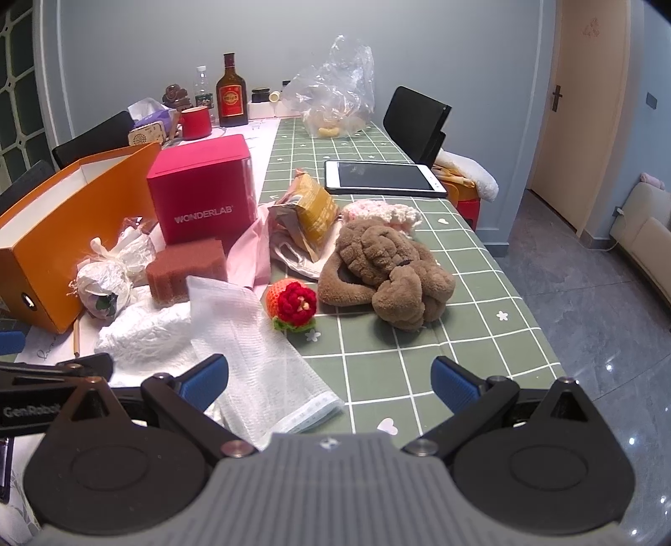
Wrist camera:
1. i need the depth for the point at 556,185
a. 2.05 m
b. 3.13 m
a
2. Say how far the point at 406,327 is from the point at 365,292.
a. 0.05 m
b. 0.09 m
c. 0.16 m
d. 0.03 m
a
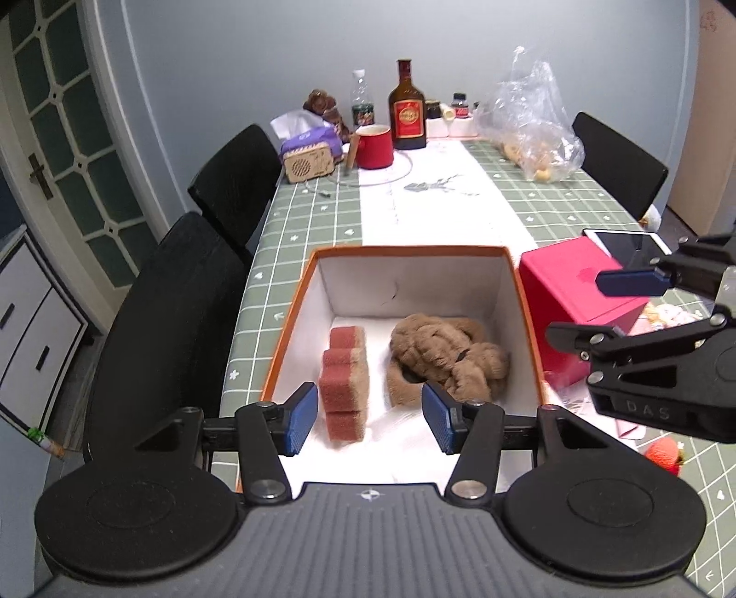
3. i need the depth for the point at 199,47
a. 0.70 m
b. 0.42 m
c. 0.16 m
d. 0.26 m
a
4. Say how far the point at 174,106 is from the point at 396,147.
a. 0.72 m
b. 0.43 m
a
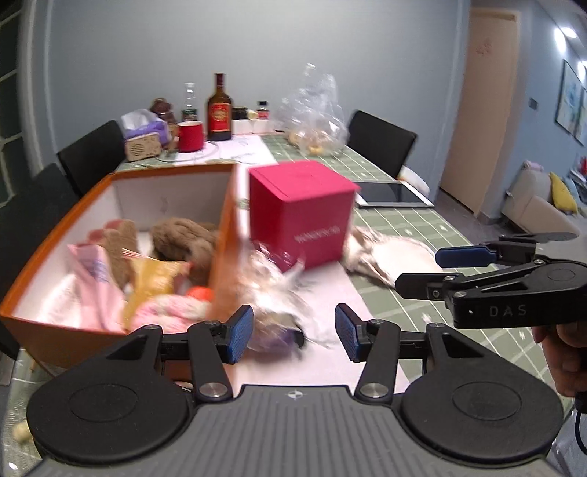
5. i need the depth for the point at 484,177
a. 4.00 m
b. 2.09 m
b
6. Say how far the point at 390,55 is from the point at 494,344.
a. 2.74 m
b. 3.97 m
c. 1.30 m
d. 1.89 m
c
